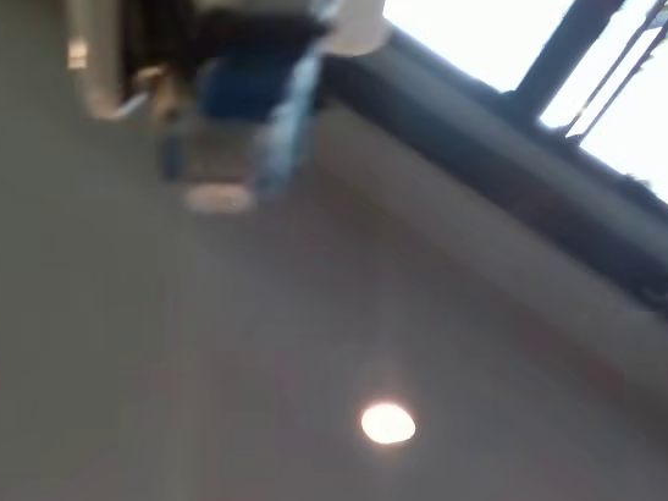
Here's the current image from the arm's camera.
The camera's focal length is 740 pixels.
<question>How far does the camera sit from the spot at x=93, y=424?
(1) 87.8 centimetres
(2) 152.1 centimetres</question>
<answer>(2)</answer>
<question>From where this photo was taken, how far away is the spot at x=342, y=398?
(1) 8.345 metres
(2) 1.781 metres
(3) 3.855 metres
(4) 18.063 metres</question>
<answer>(2)</answer>
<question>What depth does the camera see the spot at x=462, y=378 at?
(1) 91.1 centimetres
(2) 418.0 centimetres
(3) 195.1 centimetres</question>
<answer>(3)</answer>
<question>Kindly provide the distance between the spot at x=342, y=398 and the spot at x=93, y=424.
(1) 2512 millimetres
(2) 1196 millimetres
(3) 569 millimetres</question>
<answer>(3)</answer>
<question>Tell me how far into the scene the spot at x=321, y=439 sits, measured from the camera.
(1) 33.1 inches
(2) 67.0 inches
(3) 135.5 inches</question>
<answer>(2)</answer>
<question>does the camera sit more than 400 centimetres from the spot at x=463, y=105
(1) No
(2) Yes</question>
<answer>(1)</answer>
